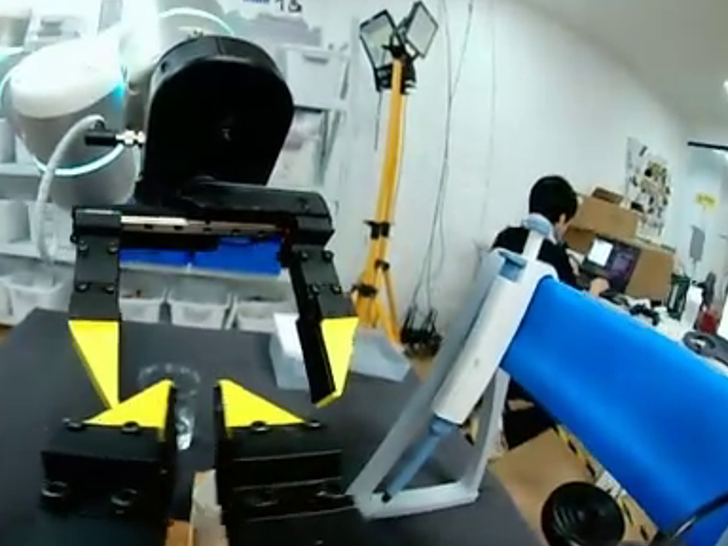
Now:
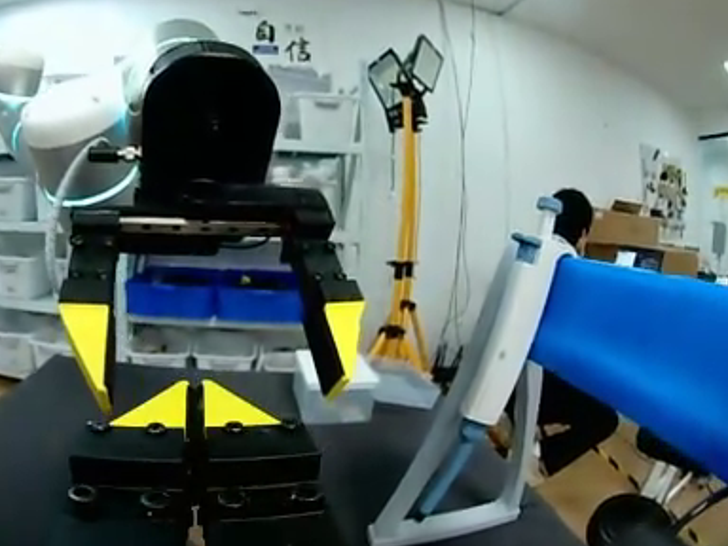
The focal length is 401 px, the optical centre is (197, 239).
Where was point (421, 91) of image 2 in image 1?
[413, 56]
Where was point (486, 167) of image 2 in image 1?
[470, 137]
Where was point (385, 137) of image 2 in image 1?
[372, 96]
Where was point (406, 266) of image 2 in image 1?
[383, 226]
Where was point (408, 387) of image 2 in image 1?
[379, 357]
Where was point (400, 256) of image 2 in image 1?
[378, 217]
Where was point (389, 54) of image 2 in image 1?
[383, 14]
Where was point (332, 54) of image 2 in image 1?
[324, 7]
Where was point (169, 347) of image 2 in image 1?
[144, 292]
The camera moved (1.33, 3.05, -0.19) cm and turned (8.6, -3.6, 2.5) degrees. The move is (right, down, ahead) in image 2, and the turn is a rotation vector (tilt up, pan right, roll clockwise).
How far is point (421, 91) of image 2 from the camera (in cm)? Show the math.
In image 1: (413, 56)
Lens distortion: too large to triangulate
Estimated depth: about 156.9 cm
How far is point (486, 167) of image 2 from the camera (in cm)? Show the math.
In image 1: (470, 137)
Lens distortion: too large to triangulate
Estimated depth: about 211.8 cm
